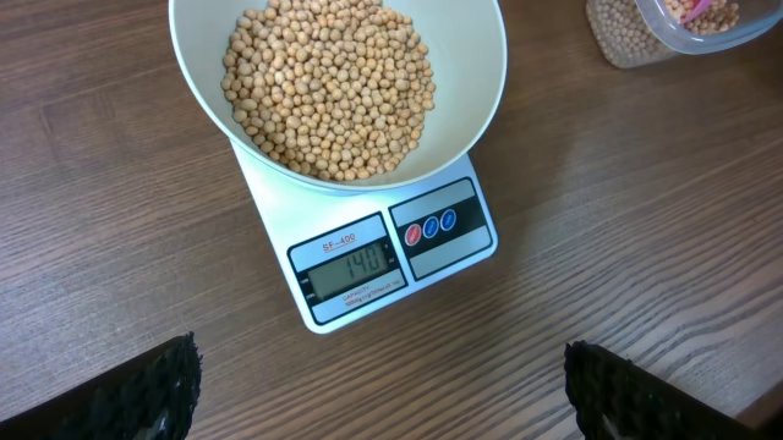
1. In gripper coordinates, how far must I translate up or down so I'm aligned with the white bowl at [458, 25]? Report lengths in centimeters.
up: 7.3 centimeters
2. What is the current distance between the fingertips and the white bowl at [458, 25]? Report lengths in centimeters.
21.7 centimeters
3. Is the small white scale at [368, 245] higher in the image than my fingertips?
yes
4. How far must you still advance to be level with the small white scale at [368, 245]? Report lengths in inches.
6.4 inches
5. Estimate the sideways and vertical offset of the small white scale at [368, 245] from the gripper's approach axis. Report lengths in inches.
left: 0.6 inches, then down: 2.4 inches
